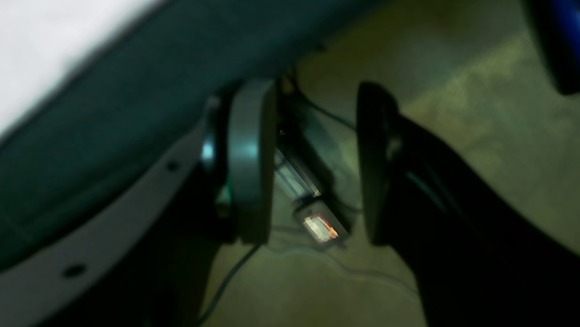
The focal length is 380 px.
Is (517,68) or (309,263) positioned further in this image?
(309,263)

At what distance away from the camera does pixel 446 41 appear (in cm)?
75.4

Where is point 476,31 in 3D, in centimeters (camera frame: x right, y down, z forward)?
(38.1, -26.9, 73.3)

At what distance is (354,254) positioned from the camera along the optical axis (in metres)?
1.066

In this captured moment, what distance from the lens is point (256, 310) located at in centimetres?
124.8

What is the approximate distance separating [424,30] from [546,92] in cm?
29.1

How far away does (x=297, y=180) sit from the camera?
919 mm

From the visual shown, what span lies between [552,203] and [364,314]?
0.611 meters

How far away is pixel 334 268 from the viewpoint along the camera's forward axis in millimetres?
1103

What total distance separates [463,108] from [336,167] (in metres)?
0.327

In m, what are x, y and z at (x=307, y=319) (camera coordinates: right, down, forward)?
(0.058, 0.488, 1.221)

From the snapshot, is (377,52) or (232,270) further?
(232,270)

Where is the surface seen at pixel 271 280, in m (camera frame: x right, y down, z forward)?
(-0.053, 0.351, 1.175)

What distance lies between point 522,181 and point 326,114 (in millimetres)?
487

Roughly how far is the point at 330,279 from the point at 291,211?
0.826ft

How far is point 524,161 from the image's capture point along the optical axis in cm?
83.8

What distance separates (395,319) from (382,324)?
45 mm

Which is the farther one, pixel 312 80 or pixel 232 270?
pixel 232 270

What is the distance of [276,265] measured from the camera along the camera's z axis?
1.141 m

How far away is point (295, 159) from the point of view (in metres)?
0.907

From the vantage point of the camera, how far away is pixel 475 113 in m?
0.811
